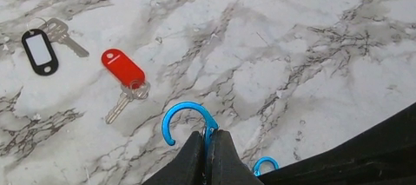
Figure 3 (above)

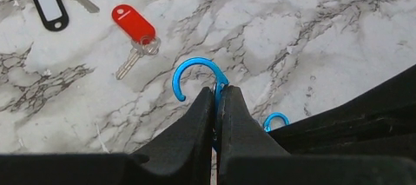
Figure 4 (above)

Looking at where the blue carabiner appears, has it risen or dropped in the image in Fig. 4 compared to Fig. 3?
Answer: Risen
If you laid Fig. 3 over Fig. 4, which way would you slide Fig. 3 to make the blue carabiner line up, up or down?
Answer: Up
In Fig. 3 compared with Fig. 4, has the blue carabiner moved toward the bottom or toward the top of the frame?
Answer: Toward the bottom
